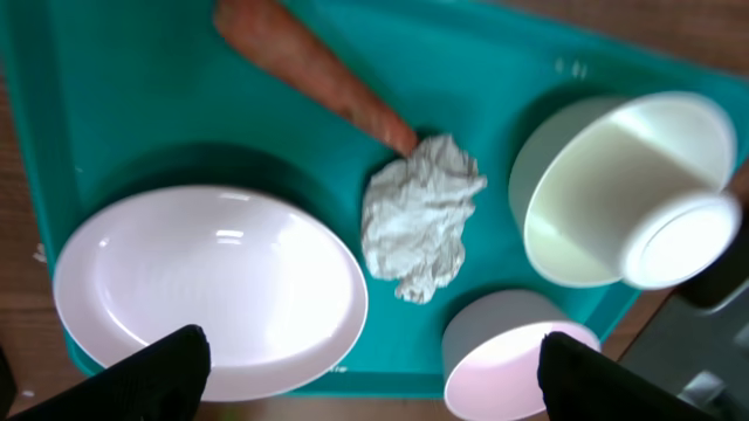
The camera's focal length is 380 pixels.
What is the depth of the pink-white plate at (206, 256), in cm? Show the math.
Real size: about 18.4 cm
Edge pixels: (67, 242), (357, 337)
Size in the image = sqrt((357 - 67)^2 + (337 - 242)^2) = 305 px
Depth = focal length * real size / size in the image = 380 * 18.4 / 305 = 22.9 cm
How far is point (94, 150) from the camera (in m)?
0.199
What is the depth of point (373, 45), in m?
0.193
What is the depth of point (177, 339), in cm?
8.2
